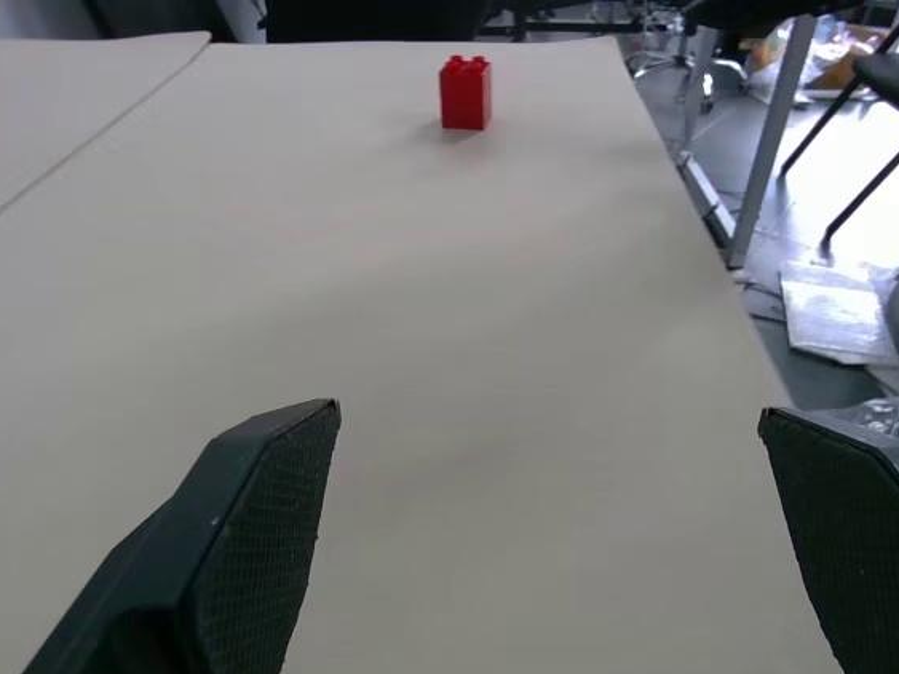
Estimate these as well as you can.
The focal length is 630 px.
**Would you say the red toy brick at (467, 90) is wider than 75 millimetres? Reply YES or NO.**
NO.

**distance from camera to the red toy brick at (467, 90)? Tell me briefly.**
Depth: 462 millimetres.

